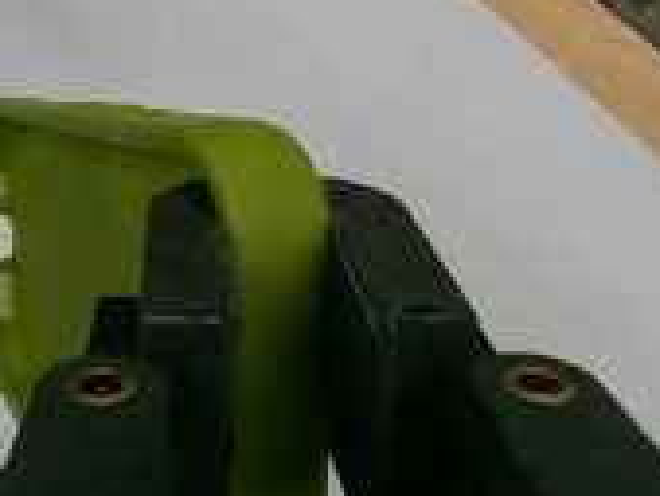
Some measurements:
Question: Along the viewing direction, how far away is pixel x=333, y=41?
Answer: 457 millimeters

Question: What is the distance between the camera and pixel x=244, y=37?
Answer: 444 millimeters

Question: I need to know which of pixel x=591, y=244 and pixel x=91, y=388 is farther from the camera.
Answer: pixel x=591, y=244

Question: Guess how far pixel x=529, y=255 is from the lens.
Answer: 402 millimeters

Question: Checking: how far is pixel x=591, y=244 from pixel x=634, y=197?
Answer: 42 millimeters

